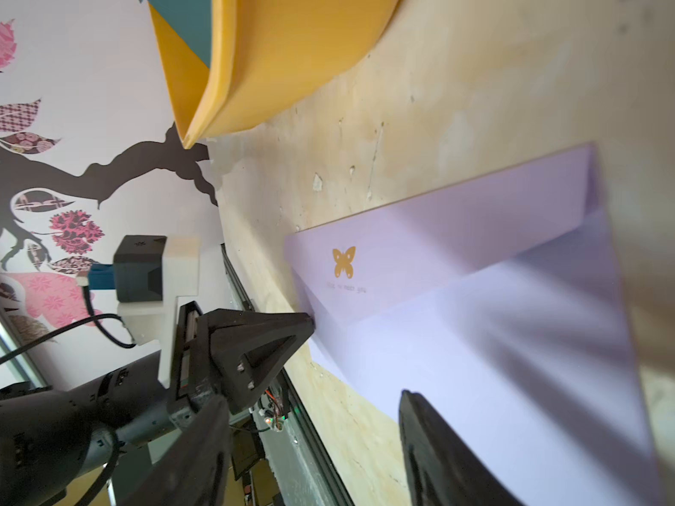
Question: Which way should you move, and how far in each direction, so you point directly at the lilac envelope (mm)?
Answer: right: 54 mm; up: 24 mm

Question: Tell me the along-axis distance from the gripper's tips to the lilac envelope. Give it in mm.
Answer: 17 mm

